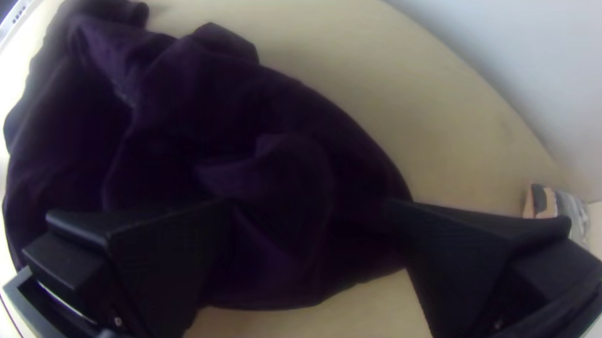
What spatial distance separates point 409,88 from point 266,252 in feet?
0.684

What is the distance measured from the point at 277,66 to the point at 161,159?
0.143 m

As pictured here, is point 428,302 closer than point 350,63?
Yes

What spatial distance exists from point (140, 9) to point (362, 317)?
1.315 feet

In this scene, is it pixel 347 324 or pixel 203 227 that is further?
pixel 347 324

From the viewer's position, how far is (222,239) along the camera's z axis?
0.093 m

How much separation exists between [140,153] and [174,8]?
220 millimetres

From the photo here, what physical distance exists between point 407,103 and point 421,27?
0.123 m

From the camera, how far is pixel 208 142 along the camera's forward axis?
12.1 cm

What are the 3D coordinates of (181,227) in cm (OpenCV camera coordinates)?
(-3.6, 1.8, 6.7)

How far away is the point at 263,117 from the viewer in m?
0.125

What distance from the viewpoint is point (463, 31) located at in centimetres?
35.2

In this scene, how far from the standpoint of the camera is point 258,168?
0.331 feet

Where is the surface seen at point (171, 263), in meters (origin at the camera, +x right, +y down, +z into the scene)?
(-0.037, 0.028, 0.060)

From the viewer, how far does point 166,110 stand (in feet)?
0.366

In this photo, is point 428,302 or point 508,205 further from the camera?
point 508,205

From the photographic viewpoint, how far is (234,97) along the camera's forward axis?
4.79 inches

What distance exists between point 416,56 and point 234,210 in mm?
249

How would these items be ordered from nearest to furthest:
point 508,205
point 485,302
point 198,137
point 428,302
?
1. point 485,302
2. point 428,302
3. point 198,137
4. point 508,205

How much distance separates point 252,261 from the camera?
104 millimetres

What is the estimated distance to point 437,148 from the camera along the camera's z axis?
213 mm

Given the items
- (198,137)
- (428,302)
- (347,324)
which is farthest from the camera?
(347,324)

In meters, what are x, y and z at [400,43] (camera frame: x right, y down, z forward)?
(0.110, -0.137, 0.235)
